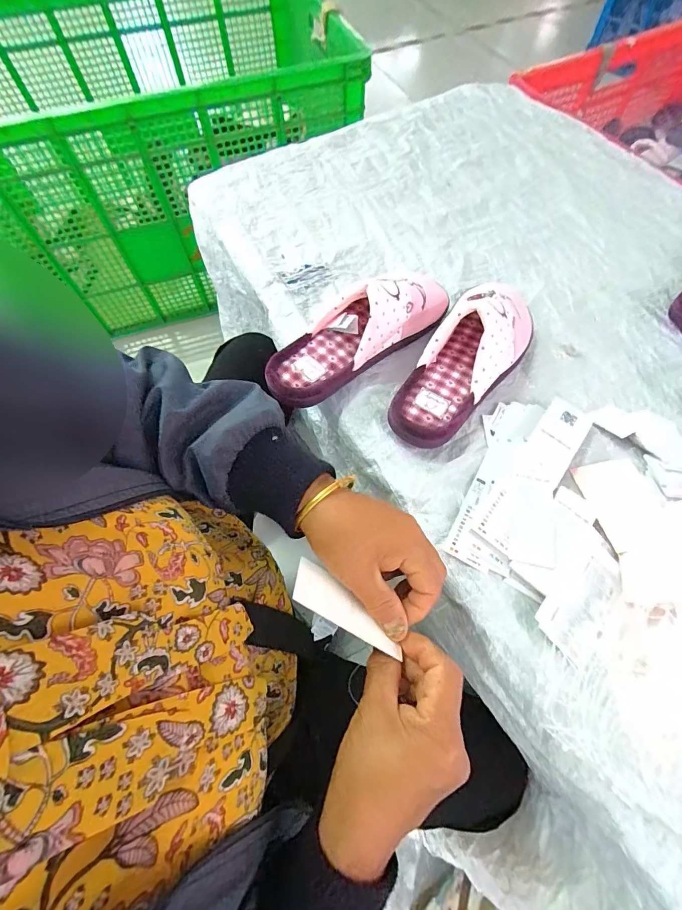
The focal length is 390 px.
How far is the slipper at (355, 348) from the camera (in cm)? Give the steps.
Edge pixels: (269, 392), (435, 281)
Actual size across the line of sight ≈ 22.5 cm
Size in pixels = √((435 − 269)² + (392 − 281)²) = 200 px
Depth = focal length × actual size ÷ size in pixels = 390 × 22.5 ÷ 200 = 43.9 cm
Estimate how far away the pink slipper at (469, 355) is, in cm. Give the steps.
Edge pixels: (515, 292), (405, 443)
Actual size across the line of sight ≈ 20.2 cm
Size in pixels = √((515 − 405)² + (443 − 292)²) = 187 px
Depth = focal length × actual size ÷ size in pixels = 390 × 20.2 ÷ 187 = 42.1 cm
